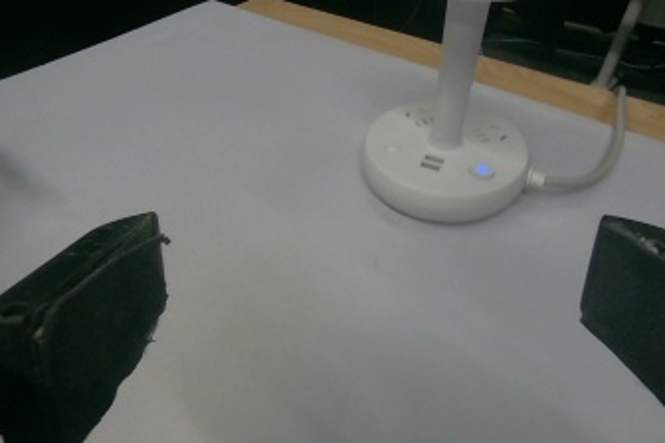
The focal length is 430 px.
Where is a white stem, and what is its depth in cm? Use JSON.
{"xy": [466, 12], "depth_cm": 23.7}
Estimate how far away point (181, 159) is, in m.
0.35
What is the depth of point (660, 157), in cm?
33.1
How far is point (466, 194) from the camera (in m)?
0.27
